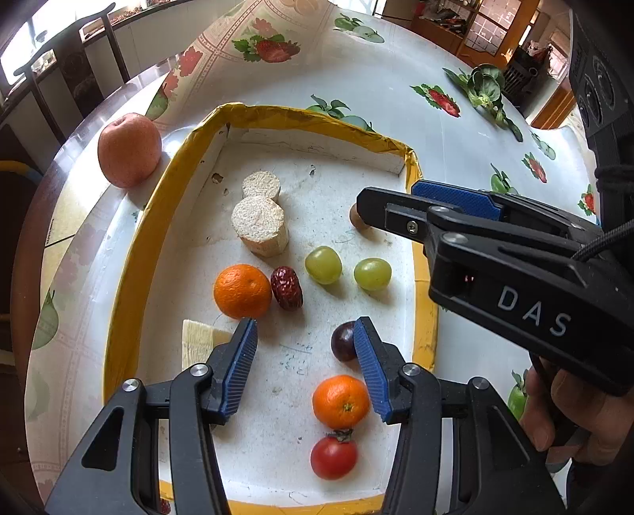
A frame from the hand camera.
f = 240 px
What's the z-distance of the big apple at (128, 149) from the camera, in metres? 0.16 m, roughly.
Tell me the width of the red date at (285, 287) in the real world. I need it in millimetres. 18 mm or so.
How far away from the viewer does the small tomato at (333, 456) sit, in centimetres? About 11 cm from the camera.
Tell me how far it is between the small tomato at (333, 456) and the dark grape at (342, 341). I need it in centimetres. I get 7 cm.
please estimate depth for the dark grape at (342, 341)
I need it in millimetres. 142 mm from the camera.
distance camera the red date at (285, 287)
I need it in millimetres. It's 152 mm away.
